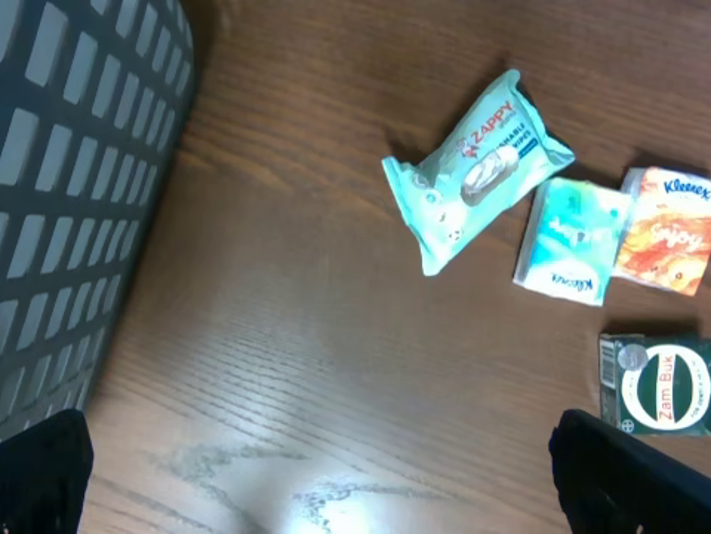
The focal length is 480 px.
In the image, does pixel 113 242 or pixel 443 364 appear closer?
pixel 113 242

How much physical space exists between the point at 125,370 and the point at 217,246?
0.381 feet

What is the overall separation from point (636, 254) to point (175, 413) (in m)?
0.333

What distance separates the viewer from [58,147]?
0.184 m

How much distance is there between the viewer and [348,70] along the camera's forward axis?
33.9 centimetres

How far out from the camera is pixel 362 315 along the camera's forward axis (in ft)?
1.133

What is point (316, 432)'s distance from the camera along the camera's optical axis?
0.348m

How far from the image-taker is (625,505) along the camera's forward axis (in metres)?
0.072

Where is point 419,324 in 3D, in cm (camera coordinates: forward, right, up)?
(34.6, 4.5, -4.0)

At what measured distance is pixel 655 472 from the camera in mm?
70

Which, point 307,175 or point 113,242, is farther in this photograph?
point 307,175

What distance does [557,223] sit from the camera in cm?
31.4

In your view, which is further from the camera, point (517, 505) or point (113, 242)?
point (517, 505)

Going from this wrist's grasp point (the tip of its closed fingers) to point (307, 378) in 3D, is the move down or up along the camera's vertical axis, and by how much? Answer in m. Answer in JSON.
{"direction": "down", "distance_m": 0.047}

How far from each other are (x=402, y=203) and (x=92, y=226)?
0.183 m

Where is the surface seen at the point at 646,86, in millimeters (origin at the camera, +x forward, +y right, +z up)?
(341, 196, 122)

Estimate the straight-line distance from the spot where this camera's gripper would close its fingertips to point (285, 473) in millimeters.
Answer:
284

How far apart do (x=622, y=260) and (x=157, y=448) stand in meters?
0.348

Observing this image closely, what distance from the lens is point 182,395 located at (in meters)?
0.347

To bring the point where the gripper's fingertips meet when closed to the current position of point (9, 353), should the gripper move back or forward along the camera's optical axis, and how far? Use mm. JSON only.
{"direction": "forward", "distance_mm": 103}

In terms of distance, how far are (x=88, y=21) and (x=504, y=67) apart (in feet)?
0.873

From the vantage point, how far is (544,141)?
1.019 ft

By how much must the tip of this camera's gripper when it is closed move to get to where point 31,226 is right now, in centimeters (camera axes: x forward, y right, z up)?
(8.9, -12.2, 5.0)

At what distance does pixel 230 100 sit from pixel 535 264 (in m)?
0.237

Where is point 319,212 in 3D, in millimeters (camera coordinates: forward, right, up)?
(342, -27, 38)
